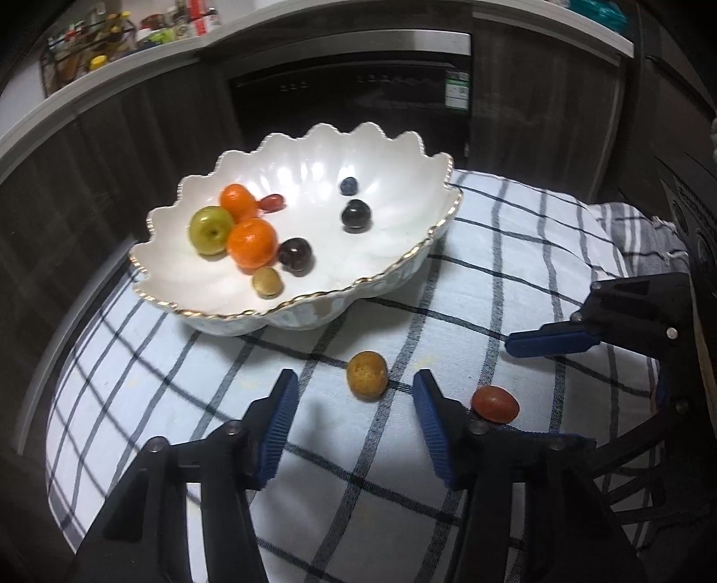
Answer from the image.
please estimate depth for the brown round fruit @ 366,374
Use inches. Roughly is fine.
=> 6
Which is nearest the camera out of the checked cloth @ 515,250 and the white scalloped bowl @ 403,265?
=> white scalloped bowl
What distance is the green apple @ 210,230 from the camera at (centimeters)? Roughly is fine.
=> 22
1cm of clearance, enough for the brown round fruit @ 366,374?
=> No.
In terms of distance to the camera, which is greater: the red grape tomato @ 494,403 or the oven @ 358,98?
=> oven
